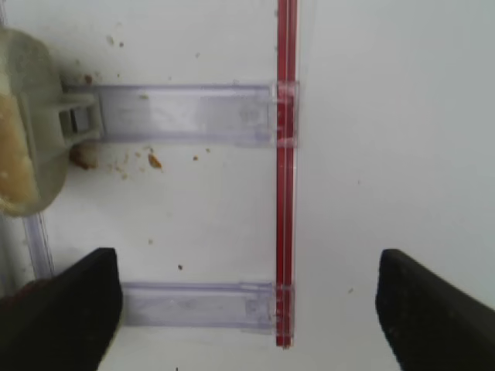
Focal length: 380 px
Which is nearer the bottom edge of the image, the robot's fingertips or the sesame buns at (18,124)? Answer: the robot's fingertips
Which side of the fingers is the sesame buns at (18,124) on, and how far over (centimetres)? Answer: 9.0 left
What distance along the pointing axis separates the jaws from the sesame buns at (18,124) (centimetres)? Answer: 4.8
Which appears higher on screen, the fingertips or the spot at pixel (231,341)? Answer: the fingertips
